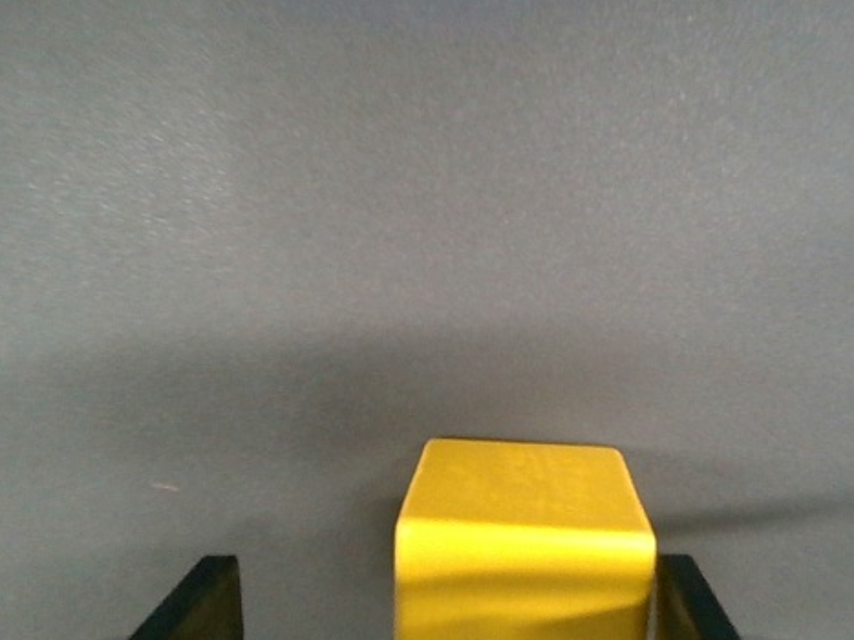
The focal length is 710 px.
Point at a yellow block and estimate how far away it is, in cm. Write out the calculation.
Location: (525, 538)
Endpoints: (396, 591), (646, 605)
Apparent size = sqrt((646 - 396)^2 + (605 - 591)^2) = 250 px
Actual size ≈ 4.5 cm
Distance = focal length * actual size / apparent size = 710 * 4.5 / 250 = 12.8 cm
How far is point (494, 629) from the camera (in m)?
0.127
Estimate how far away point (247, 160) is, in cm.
16.9
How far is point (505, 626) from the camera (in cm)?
12.7
